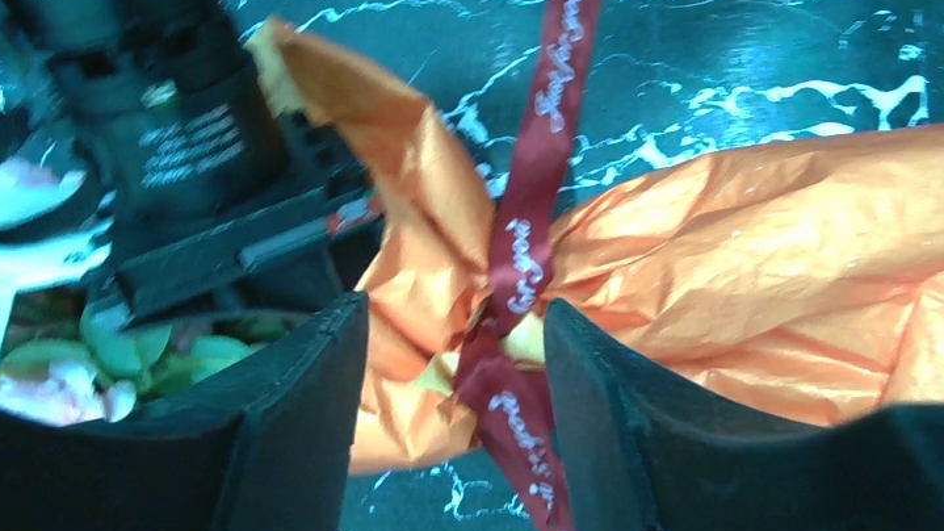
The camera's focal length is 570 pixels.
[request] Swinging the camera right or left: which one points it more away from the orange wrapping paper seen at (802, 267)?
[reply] left
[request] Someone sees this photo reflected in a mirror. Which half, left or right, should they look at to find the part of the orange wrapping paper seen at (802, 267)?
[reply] left
